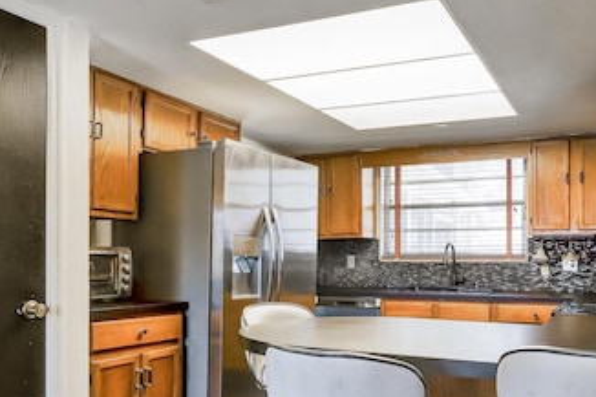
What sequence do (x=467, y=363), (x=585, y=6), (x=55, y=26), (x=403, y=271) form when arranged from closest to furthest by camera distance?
(x=467, y=363), (x=585, y=6), (x=55, y=26), (x=403, y=271)

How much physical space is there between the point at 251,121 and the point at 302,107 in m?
0.55

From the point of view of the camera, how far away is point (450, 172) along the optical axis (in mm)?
4687

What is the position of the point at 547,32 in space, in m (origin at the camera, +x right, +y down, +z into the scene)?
(1.05, -0.70, 2.36)

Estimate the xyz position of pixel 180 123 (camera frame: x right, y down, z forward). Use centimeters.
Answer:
(-69, -44, 370)

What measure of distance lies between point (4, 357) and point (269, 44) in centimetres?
167

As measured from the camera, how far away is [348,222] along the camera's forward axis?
4904 mm

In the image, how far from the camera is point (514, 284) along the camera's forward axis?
4387 mm

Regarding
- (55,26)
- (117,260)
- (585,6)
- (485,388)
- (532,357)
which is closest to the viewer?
(532,357)

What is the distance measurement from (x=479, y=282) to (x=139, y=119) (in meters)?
2.83

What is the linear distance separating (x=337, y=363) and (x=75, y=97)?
6.30ft

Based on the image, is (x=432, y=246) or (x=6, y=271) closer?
(x=6, y=271)

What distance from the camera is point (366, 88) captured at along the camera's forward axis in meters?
3.24

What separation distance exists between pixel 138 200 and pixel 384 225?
227 cm

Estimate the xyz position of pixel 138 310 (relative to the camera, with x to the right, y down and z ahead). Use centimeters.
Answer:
(-77, 56, 294)

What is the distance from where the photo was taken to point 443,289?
175 inches

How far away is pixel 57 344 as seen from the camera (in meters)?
2.45

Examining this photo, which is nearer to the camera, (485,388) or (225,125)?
(485,388)

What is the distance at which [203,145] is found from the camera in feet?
10.8

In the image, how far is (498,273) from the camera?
175 inches

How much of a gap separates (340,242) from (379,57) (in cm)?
268

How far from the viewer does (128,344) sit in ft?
9.47

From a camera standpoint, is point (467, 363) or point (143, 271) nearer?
point (467, 363)
